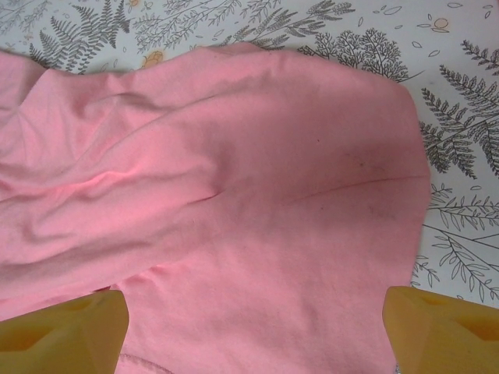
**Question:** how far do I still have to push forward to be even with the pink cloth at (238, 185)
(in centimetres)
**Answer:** 12.0

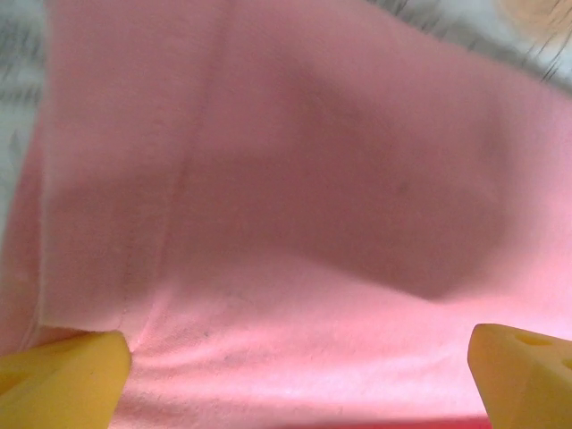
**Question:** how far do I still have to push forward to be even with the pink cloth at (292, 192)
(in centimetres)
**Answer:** 1.7

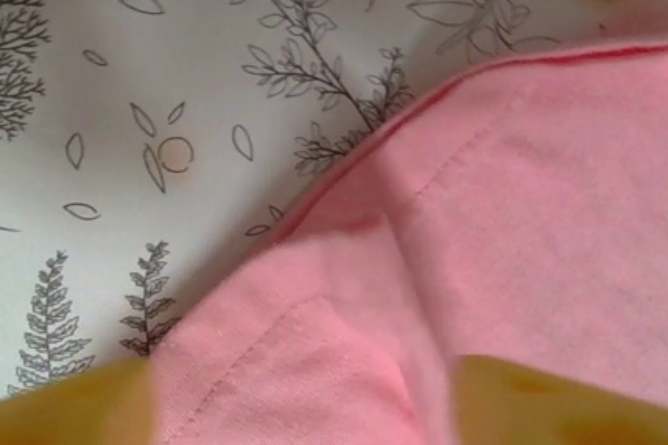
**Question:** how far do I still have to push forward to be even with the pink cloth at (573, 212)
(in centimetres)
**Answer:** 7.0

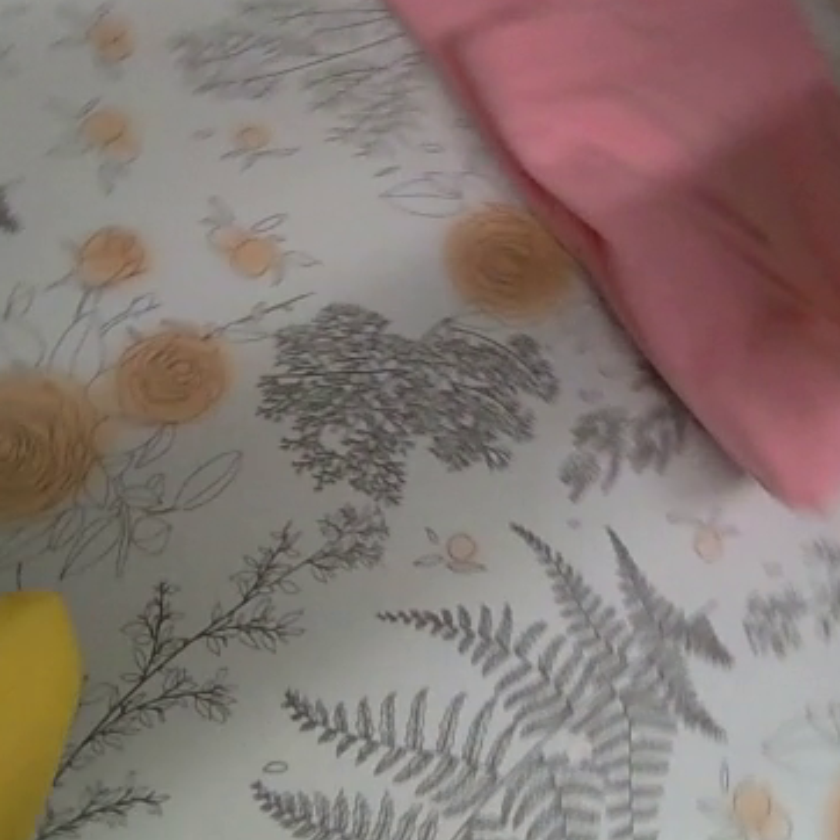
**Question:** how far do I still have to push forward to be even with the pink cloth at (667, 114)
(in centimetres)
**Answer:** 23.8

